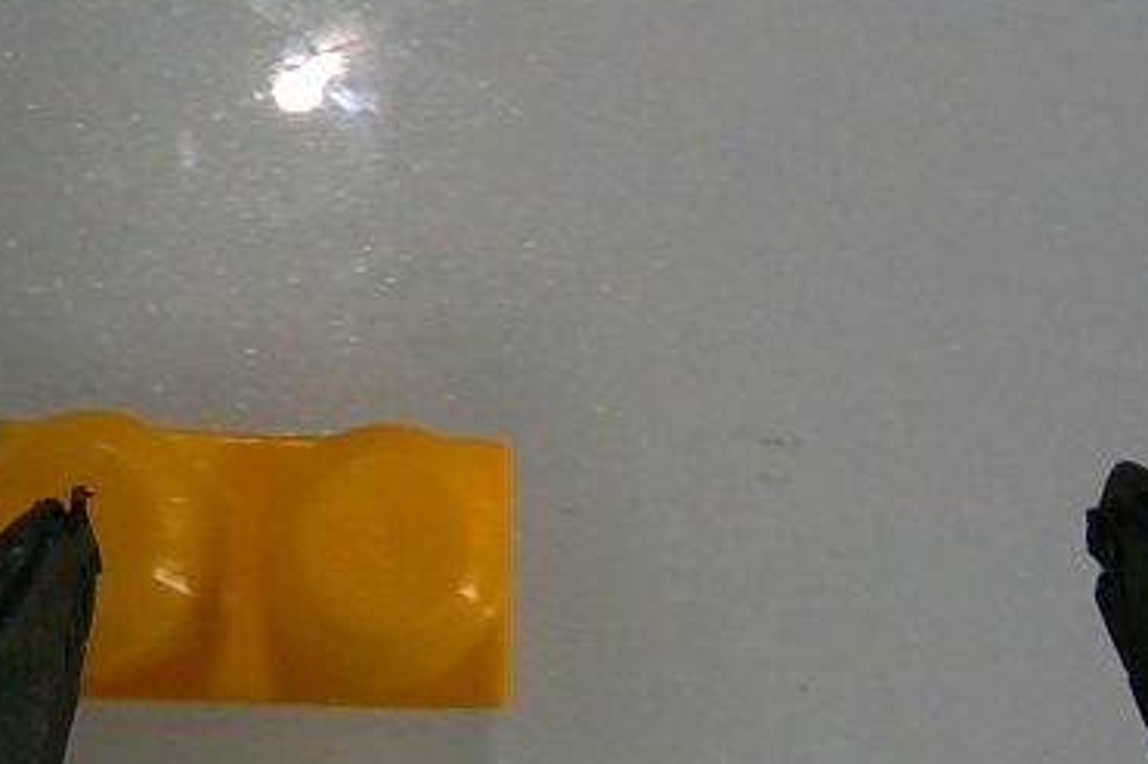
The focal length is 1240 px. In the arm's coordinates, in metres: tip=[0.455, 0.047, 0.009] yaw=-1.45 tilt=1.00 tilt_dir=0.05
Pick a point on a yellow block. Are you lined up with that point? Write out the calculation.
Yellow block: pixel (249, 561)
Spot straight below the gripper: (492, 559)
Gap right in the picture ~ -0.025 m
Gap up in the picture ~ 0.001 m
Picture right, in the arm's axes = (cos(yaw), sin(yaw)) = (cos(-1.45), sin(-1.45)) = (0.121, -0.993)
Picture up, in the arm's axes = (-sin(yaw), cos(yaw)) = (0.993, 0.121)
Move = gap right * picture right + gap up * picture up = -0.025 * (0.121, -0.993) + 0.001 * (0.993, 0.121) = (-0.002, 0.025) m
New position = tip + move = (0.455, 0.047) + (-0.002, 0.025) = (0.453, 0.072) m
Length of the move = sqrt((-0.002)**2 + 0.025**2) = 0.025 m
Lined up (within 0.02 m)? 0.025 >= 0.02, so no
